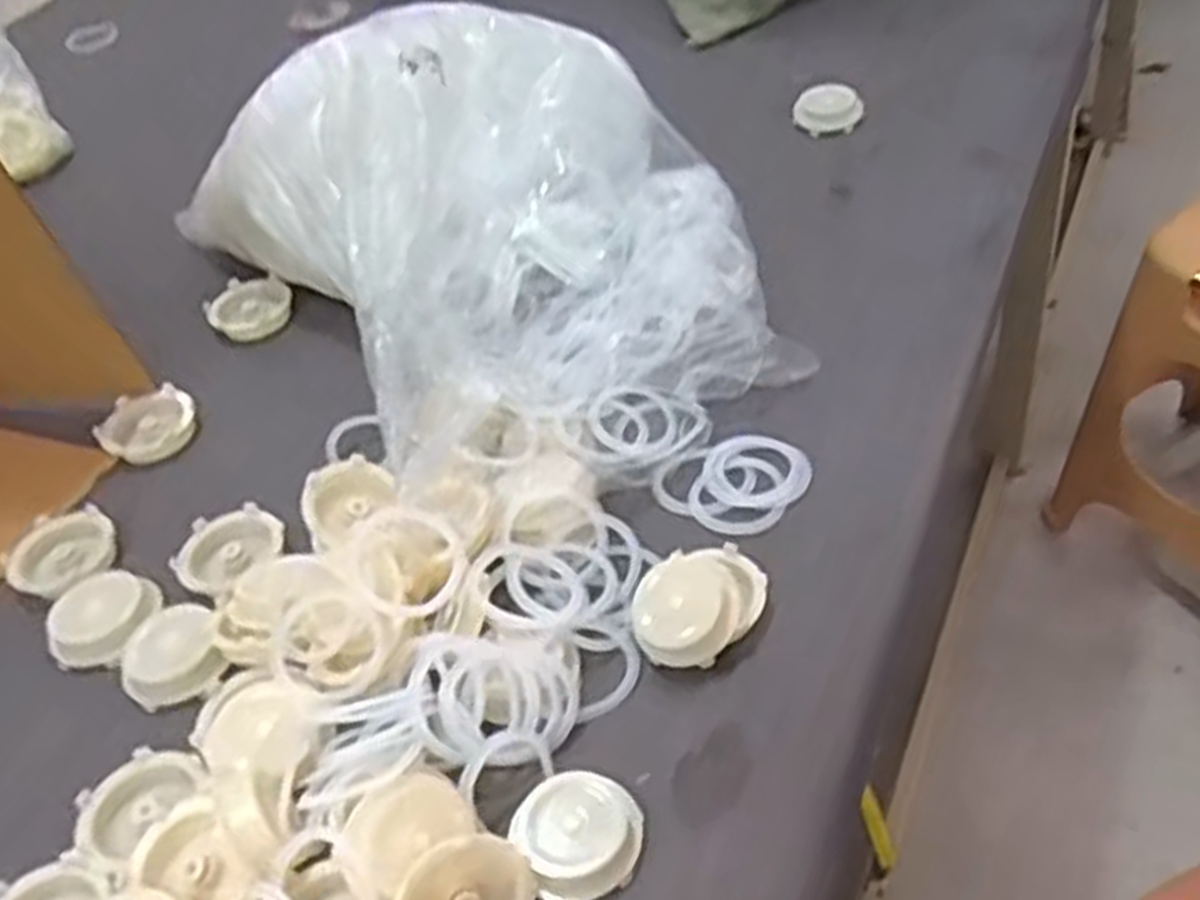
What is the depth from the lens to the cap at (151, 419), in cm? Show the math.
Edges: (93, 428), (196, 428)
True size across the view ≈ 6.8 cm
Size in the image = 196 - 93 = 103 px
Focal length ≈ 1060 px
Depth = focal length * true size / size in the image = 1060 * 6.8 / 103 = 70.0 cm
